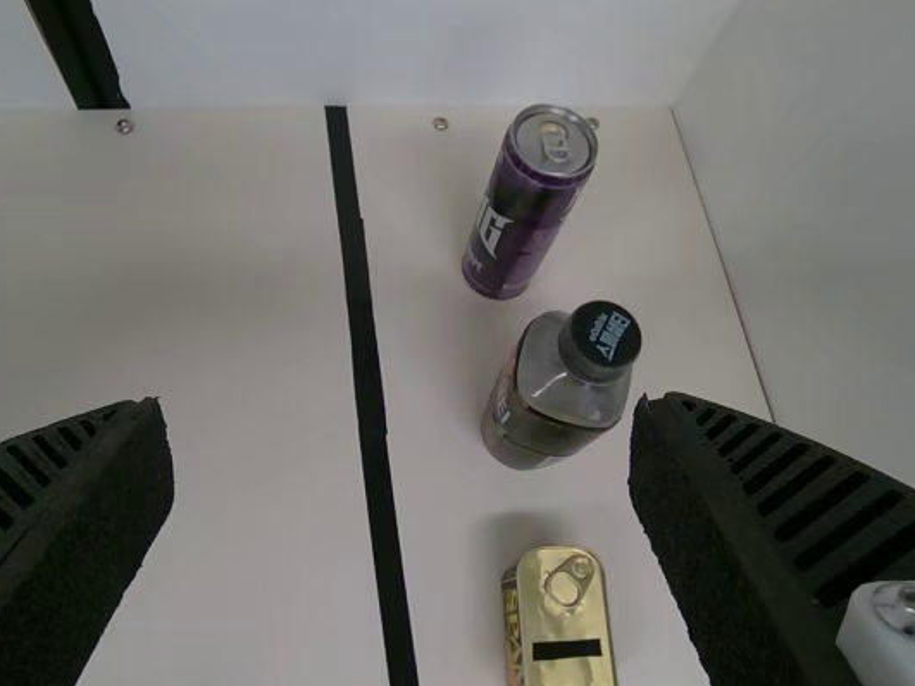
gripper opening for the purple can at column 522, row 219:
5.2 centimeters.
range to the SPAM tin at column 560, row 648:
39.7 centimeters.
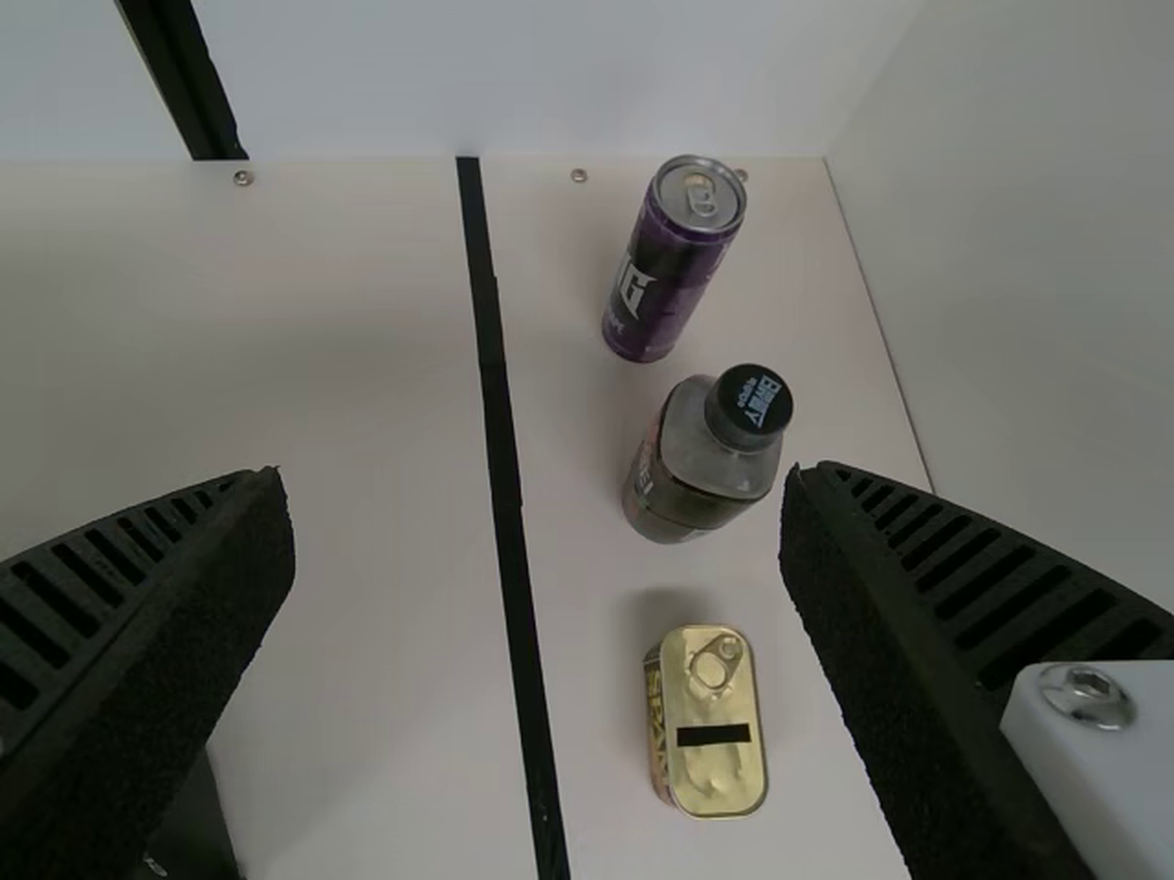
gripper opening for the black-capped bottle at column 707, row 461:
6.8 centimeters.
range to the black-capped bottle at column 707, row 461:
36.7 centimeters.
